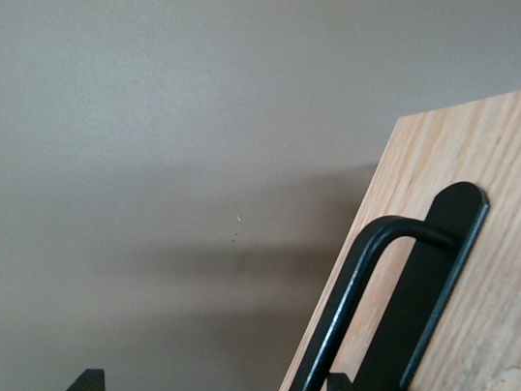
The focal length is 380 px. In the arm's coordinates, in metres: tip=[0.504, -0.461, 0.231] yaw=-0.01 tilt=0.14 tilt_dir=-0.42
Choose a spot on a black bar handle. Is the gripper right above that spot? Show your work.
Black bar handle: at (334, 334)
Where the gripper would land: (197, 239)
Error right in the picture ≈ 0.045 m
Error up in the picture ≈ 0.020 m, ignoring height (the point only appears below the landing spot because of the viewpoint)
Picture right, in the arm's axes = (cos(yaw), sin(yaw)) = (cos(-0.01), sin(-0.01)) = (1.000, -0.010)
Picture up, in the arm's axes = (-sin(yaw), cos(yaw)) = (0.010, 1.000)
Move = error right × picture right + error up × picture up = 0.045 × (1.000, -0.010) + 0.020 × (0.010, 1.000) = (0.045, 0.020) m
New position = tip + move = (0.504, -0.461) + (0.045, 0.020) = (0.549, -0.441) m
Length of the move = √(0.045² + 0.020²) = 0.049 m
Lined up (within 0.02 m)? 0.049 ≥ 0.02, so no
